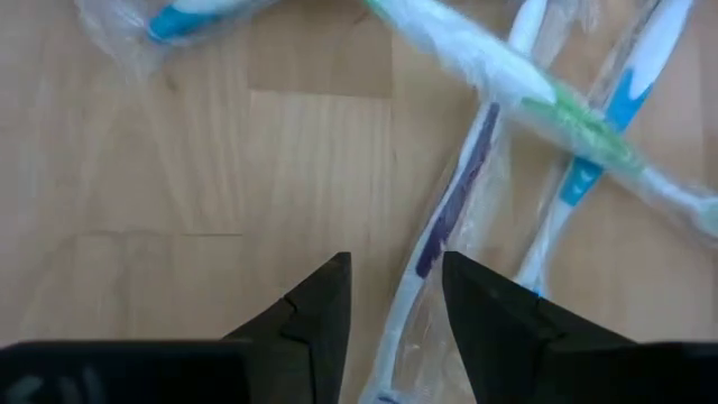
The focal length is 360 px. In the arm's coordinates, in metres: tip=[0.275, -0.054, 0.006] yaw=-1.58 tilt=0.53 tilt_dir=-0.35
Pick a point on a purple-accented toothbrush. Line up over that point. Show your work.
Purple-accented toothbrush: pixel (449, 226)
Spot straight below the gripper: (387, 264)
Gap right in the picture ≈ 0.023 m
Gap up in the picture ≈ 0.013 m
Picture right, in the arm's axes = (cos(yaw), sin(yaw)) = (cos(-1.58), sin(-1.58)) = (-0.009, -1.000)
Picture up, in the arm's axes = (-sin(yaw), cos(yaw)) = (1.000, -0.009)
Move = gap right × picture right + gap up × picture up = 0.023 × (-0.009, -1.000) + 0.013 × (1.000, -0.009) = (0.013, -0.023) m
Goal = tip + move = (0.275, -0.054) + (0.013, -0.023) = (0.288, -0.077) m
Distance to move = √(0.013² + (-0.023)²) = 0.026 m
Lined up already (within 0.02 m)? 0.026 ≥ 0.02, so no
